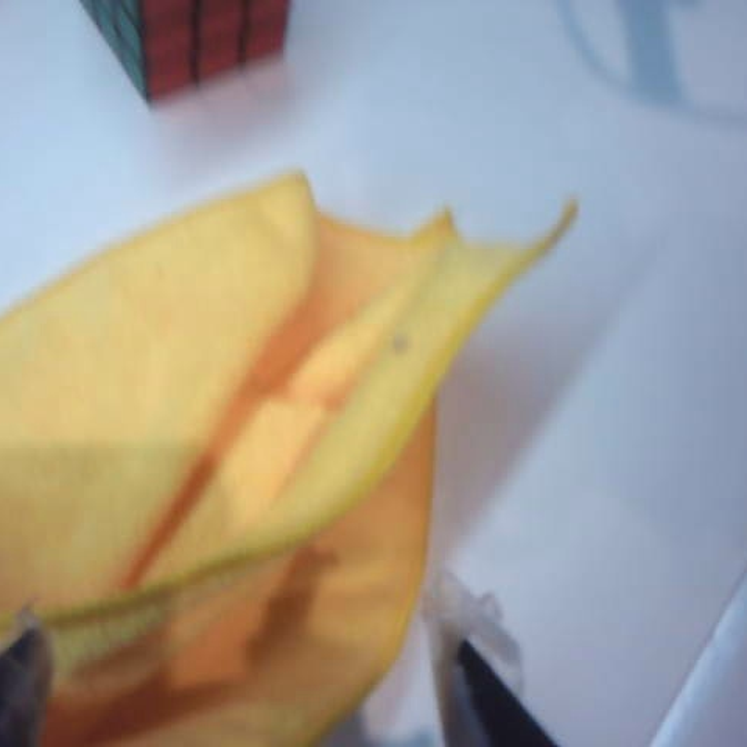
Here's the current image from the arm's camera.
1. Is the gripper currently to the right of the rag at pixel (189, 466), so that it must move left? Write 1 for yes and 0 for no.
1
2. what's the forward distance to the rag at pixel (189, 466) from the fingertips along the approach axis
3.3 inches
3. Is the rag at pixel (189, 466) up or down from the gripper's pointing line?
down
